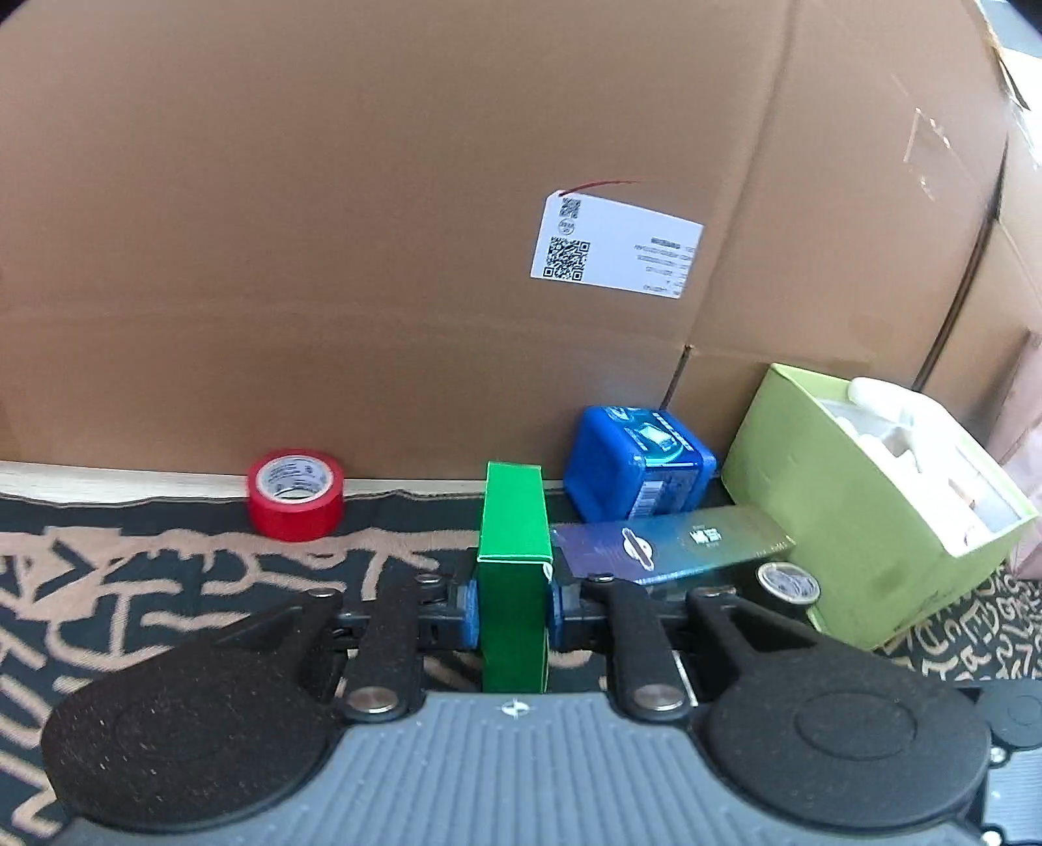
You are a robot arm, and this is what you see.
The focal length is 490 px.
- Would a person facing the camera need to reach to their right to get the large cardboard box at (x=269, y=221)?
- Yes
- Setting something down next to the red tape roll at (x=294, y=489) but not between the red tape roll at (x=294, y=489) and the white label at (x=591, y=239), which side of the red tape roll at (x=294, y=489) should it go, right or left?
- Left
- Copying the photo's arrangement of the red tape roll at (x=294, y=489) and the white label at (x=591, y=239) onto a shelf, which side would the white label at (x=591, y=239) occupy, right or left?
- Right
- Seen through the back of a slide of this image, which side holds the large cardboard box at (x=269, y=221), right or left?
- Right
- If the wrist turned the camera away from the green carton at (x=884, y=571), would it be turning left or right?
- Left
